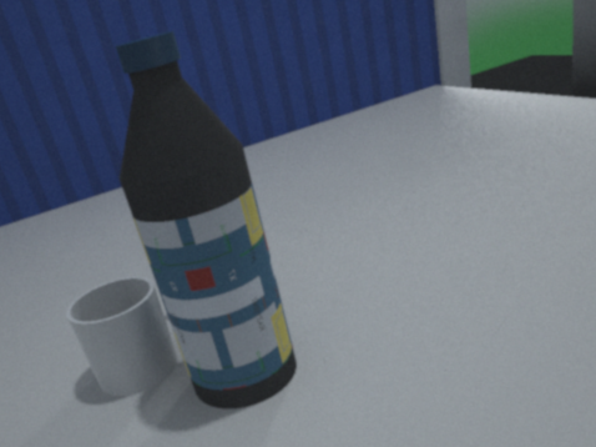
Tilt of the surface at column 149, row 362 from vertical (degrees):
2 degrees
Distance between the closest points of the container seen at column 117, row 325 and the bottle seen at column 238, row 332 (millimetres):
19 millimeters
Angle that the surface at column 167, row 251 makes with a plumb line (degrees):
0 degrees
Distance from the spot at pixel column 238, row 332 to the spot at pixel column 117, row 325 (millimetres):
87 millimeters
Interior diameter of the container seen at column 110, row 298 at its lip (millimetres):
55 millimeters
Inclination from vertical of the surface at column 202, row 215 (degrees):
1 degree
